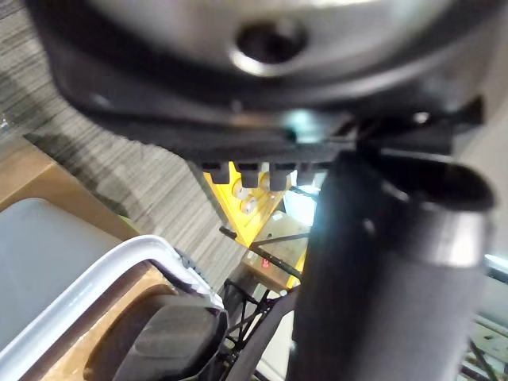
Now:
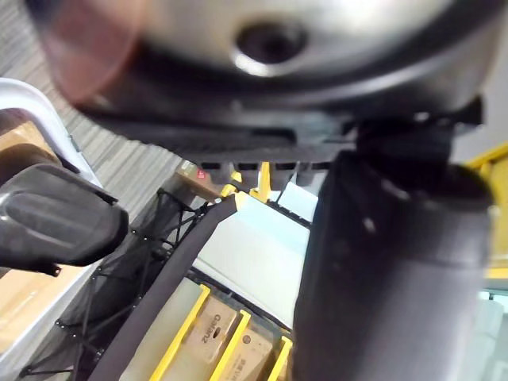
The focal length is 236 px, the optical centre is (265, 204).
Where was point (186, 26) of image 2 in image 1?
moved
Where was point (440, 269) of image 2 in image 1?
moved
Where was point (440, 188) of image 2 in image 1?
on the gripper
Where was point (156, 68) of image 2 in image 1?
on the gripper
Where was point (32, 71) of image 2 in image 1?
[149, 196]
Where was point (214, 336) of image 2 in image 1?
out of view
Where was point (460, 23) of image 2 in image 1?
on the gripper
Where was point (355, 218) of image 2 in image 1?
on the gripper
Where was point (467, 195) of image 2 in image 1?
on the gripper
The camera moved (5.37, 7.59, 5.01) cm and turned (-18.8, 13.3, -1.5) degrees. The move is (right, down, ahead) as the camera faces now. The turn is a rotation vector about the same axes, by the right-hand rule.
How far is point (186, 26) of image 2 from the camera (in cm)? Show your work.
In image 1: it moved, so can't triangulate
Depth by eye ≈ 3.7 cm
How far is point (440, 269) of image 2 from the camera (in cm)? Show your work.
In image 1: it moved, so can't triangulate
Depth by eye ≈ 4.4 cm
